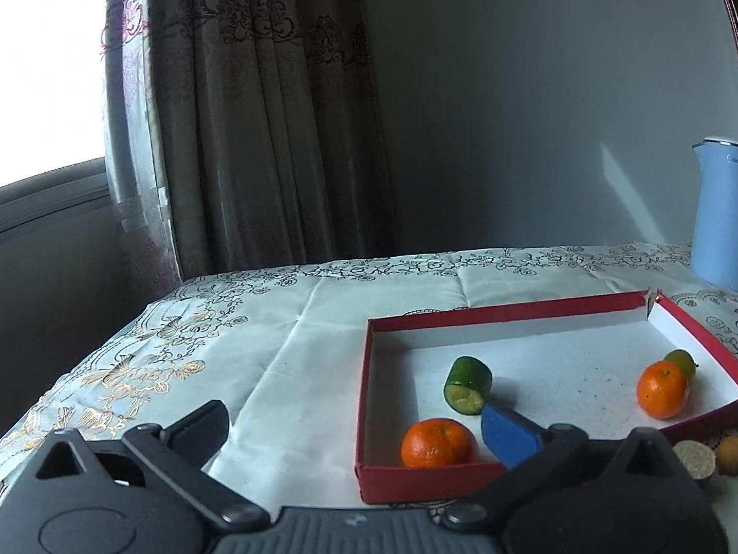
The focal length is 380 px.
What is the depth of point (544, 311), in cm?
34.5
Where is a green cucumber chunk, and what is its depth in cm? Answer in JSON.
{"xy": [467, 385], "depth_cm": 25.0}
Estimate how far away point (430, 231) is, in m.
1.292
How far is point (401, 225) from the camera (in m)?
1.349
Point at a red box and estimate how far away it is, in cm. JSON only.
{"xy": [364, 397], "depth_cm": 25.9}
